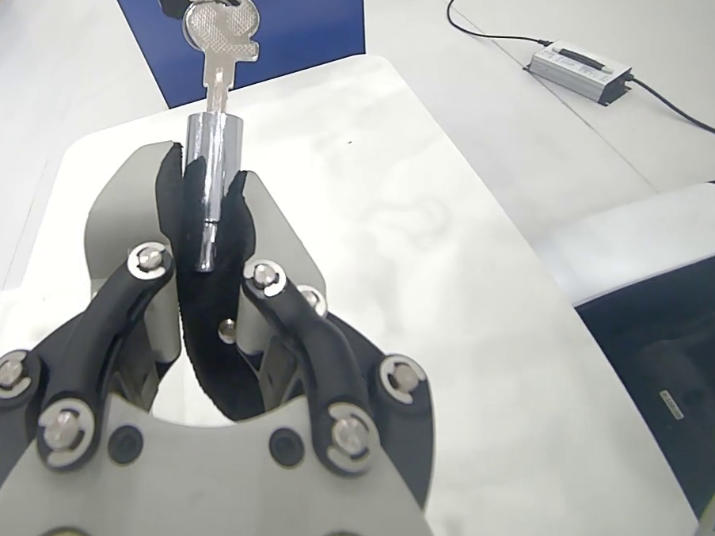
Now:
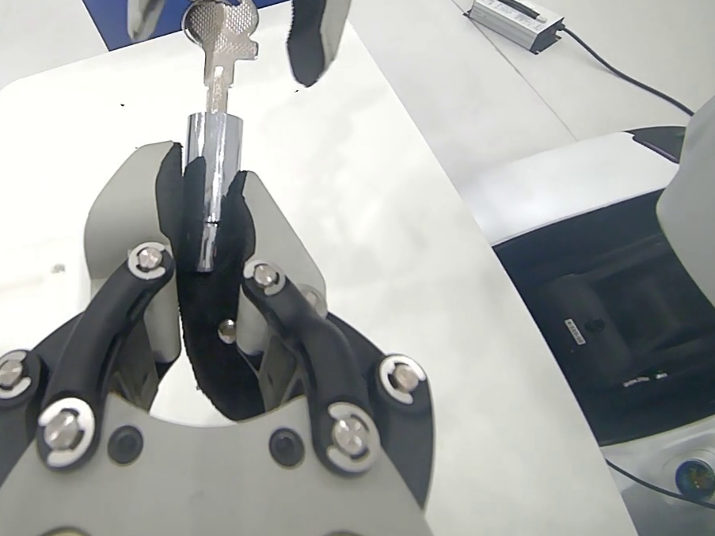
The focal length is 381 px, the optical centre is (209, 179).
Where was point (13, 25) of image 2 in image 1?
[82, 90]
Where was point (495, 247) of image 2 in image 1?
[577, 308]
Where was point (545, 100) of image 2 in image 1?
[620, 153]
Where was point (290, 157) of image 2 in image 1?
[346, 206]
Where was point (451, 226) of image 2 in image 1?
[522, 277]
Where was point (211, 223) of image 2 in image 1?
moved
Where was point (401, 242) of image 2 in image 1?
[468, 294]
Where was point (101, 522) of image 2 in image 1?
on the gripper
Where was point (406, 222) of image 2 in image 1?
[472, 273]
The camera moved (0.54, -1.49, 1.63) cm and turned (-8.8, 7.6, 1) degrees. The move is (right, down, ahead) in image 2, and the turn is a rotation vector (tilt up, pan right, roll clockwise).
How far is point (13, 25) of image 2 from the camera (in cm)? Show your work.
Same point in image 1: (82, 90)
Lens distortion: small
Without the rotation = (82, 90) rotated by (8.8, -7.6, -1) degrees = (12, 21)
Parallax in y = 21 - 25 = -4 px, too small to triangulate
Depth by eye: about 196.8 cm
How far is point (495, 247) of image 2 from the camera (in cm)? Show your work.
Same point in image 1: (577, 308)
Lens distortion: too large to triangulate
Depth by eye: about 58.4 cm
